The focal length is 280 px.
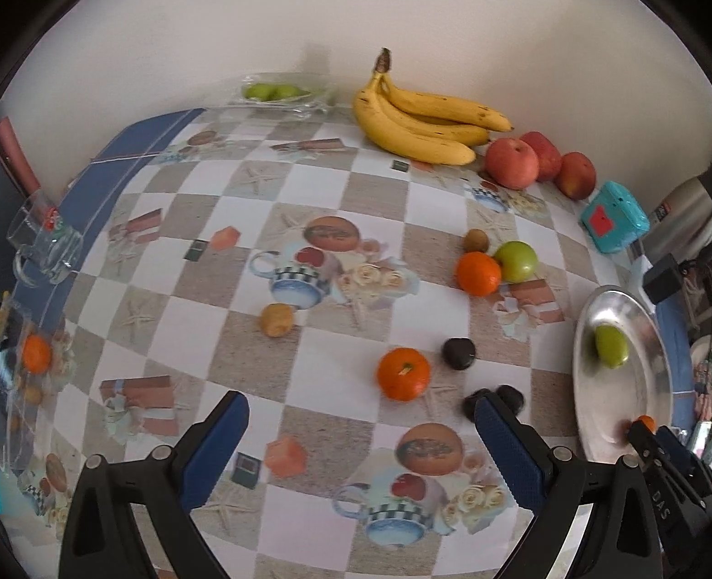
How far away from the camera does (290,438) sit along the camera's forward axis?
17.0 centimetres

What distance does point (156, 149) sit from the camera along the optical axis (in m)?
0.33

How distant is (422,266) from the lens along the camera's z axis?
24.5cm

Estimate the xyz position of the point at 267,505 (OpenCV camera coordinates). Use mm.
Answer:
(-63, 148, 144)

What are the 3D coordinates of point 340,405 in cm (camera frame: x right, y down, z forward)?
(-1.1, 8.1, 18.5)

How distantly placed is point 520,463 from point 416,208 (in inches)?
9.90

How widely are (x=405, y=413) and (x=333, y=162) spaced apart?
27.3cm

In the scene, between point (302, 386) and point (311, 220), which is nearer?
point (302, 386)

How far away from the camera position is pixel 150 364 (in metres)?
0.18

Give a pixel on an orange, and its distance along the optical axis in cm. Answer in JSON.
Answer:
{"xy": [404, 373], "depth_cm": 17.0}

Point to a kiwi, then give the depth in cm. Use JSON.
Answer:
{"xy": [277, 321], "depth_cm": 19.1}

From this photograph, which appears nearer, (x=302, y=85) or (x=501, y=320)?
(x=501, y=320)

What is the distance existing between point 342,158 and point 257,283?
183mm

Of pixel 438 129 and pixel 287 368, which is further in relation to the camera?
pixel 438 129

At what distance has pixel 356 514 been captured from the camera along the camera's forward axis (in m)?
0.14

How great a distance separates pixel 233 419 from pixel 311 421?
0.332ft

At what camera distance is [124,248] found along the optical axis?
0.780ft

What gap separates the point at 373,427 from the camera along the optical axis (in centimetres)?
17.8

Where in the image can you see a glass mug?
(45, 246)

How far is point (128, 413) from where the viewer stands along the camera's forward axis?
0.528 feet
